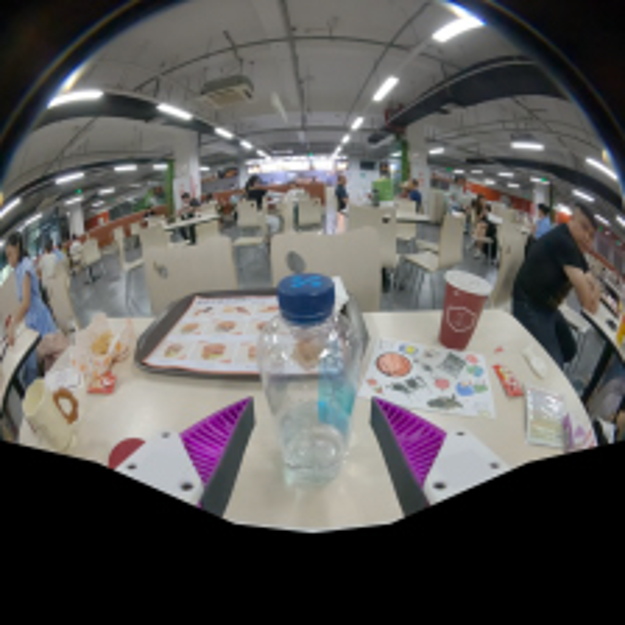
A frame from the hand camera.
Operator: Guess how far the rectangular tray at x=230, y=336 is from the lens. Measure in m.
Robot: 0.43 m
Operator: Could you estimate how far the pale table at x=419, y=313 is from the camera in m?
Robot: 0.50 m
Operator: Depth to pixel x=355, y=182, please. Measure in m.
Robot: 6.81 m
